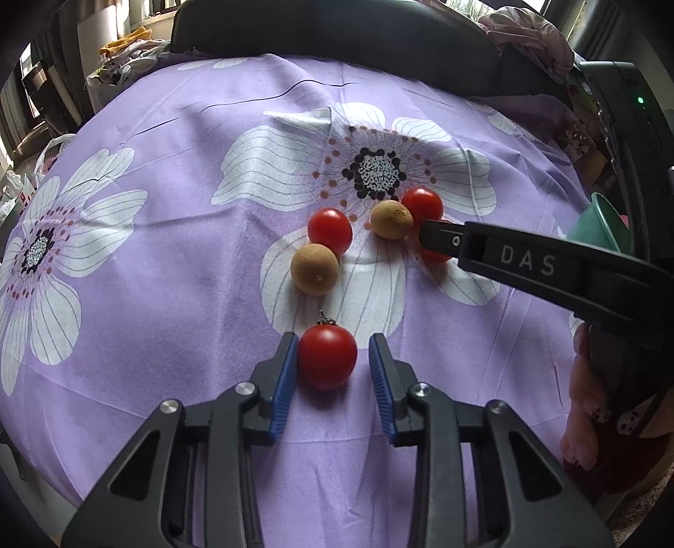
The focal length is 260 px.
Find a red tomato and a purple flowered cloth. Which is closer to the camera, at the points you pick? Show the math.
Red tomato: at (328, 227), depth: about 13.7 cm
Purple flowered cloth: at (146, 286), depth: about 11.7 cm
Depths: 11.7 < 13.7
Closer to the camera: purple flowered cloth
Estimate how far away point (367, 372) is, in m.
0.12
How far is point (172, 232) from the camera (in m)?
0.13
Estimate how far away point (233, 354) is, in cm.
9.4
